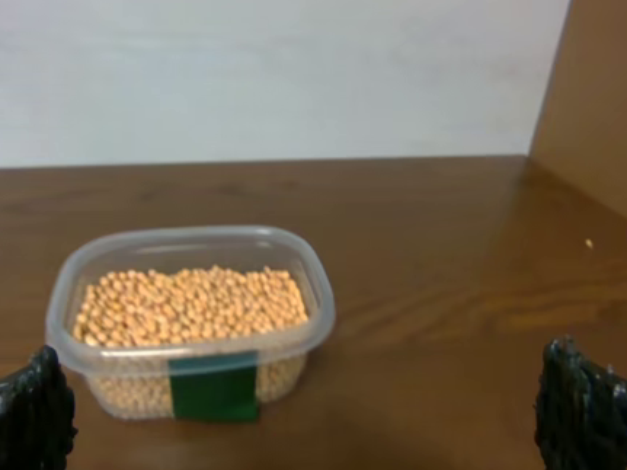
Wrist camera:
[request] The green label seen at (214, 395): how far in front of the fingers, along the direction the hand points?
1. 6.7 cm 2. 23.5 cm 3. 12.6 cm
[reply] 3. 12.6 cm
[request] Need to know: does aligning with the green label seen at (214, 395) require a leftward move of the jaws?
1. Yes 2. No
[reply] 1. Yes
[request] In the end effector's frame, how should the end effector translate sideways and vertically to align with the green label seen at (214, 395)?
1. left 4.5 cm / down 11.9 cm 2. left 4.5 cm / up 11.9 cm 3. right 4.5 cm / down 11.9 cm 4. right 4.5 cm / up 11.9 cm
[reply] 1. left 4.5 cm / down 11.9 cm
